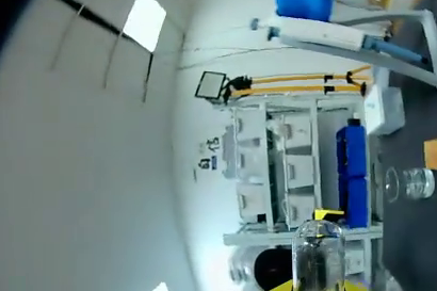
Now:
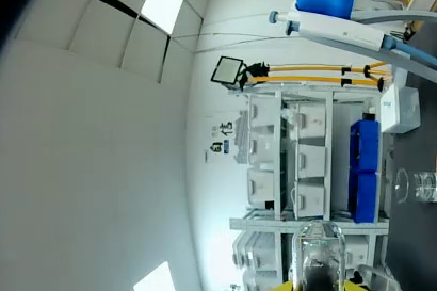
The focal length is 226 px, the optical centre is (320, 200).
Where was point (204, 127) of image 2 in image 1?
[190, 144]
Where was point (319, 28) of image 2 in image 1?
[299, 32]
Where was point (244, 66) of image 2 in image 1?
[227, 80]
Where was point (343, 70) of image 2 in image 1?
[326, 78]
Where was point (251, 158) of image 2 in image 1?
[239, 172]
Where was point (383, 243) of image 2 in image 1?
[378, 246]
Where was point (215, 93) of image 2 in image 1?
[200, 109]
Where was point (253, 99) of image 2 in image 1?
[237, 113]
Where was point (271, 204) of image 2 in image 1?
[263, 217]
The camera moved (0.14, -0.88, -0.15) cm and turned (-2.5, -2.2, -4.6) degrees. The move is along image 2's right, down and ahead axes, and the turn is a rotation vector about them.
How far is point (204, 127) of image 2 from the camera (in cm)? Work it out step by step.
Match in image 1: (190, 144)
Lens distortion: too large to triangulate
Estimated depth ≈ 227.9 cm
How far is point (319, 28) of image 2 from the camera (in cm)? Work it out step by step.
Match in image 1: (299, 32)
Lens distortion: too large to triangulate
Estimated depth ≈ 20.9 cm
